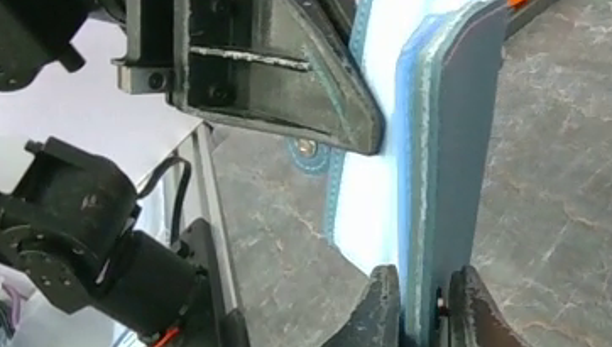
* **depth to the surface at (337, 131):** 22.9 centimeters
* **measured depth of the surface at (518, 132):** 41.0 centimeters
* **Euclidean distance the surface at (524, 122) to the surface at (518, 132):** 0.7 centimeters
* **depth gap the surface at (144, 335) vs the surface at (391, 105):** 32.8 centimeters
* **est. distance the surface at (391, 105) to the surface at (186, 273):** 36.4 centimeters
